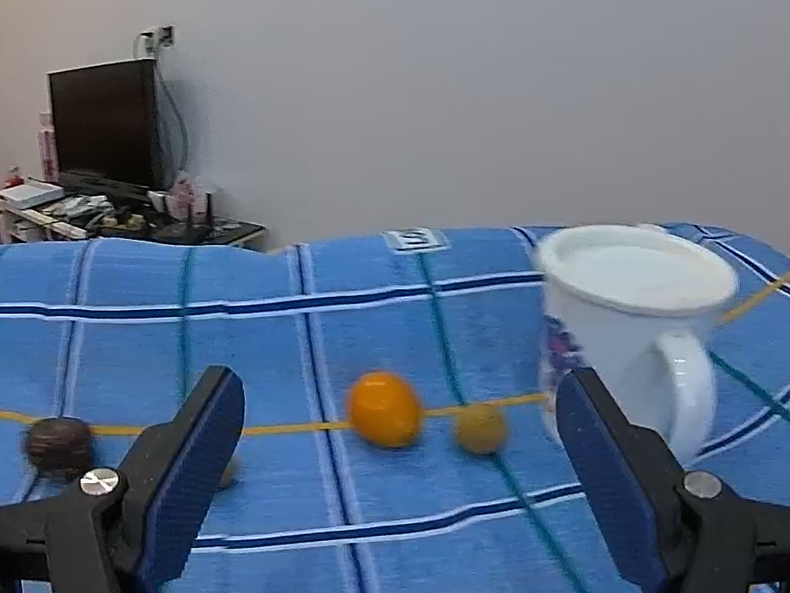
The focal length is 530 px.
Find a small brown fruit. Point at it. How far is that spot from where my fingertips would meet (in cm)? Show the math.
Where the fingertips would meet: at (402, 382), depth ≈ 12.9 cm
Small brown fruit: at (482, 427), depth ≈ 24.3 cm
Forward = object depth - fingertip depth = 24.3 - 12.9 = 11.4 cm
Right of the fingertips ≈ 3.9 cm
Down from the fingertips ≈ 5.6 cm
Total distance = sqrt(forward^2 + right^2 + down^2) = sqrt(11.4^2 + 3.9^2 + 5.6^2) = 13.3 cm
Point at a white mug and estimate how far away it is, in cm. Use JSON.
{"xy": [634, 331], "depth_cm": 20.3}
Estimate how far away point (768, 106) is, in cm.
86.5
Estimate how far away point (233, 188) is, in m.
1.620
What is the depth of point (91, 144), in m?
1.781
